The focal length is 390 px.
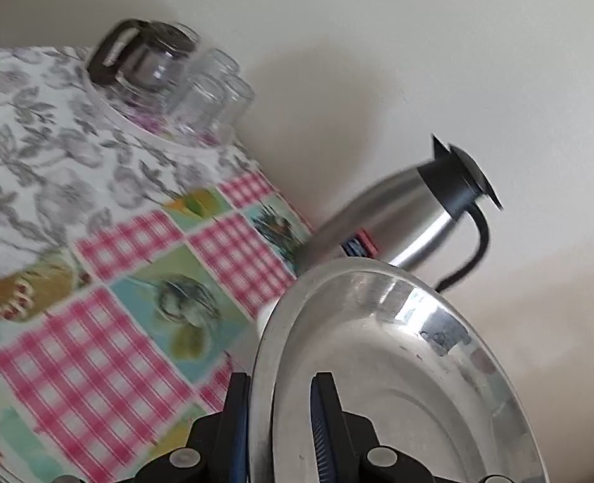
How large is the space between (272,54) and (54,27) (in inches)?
24.98

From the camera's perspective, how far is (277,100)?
64.0 cm

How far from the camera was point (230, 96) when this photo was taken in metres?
0.53

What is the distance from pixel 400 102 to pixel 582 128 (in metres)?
0.31

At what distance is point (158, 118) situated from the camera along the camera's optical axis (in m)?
0.50

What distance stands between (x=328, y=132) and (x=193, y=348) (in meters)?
0.43

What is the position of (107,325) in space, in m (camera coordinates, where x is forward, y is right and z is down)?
(0.283, -0.154, 0.066)

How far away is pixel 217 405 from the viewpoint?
31.2cm

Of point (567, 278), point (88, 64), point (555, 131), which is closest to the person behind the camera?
point (88, 64)

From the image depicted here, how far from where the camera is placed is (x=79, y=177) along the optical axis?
0.35 meters

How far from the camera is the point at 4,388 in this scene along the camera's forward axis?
190 mm

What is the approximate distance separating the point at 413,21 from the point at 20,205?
0.59m

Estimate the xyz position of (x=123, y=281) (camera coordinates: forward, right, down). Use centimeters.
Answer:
(32.2, -15.5, 3.3)

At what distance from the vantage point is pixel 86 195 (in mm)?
349

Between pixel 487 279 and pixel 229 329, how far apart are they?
45.3 centimetres

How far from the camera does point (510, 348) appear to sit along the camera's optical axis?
61.7 cm

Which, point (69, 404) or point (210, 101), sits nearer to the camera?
point (69, 404)

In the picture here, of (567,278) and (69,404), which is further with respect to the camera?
(567,278)

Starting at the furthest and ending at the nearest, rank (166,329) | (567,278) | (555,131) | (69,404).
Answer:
(567,278)
(555,131)
(166,329)
(69,404)

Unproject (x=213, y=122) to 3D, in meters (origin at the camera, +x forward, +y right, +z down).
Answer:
(0.543, -0.119, -0.176)

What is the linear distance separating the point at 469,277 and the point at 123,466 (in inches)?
22.93

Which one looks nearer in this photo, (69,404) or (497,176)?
(69,404)

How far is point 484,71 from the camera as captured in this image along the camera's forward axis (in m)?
0.51
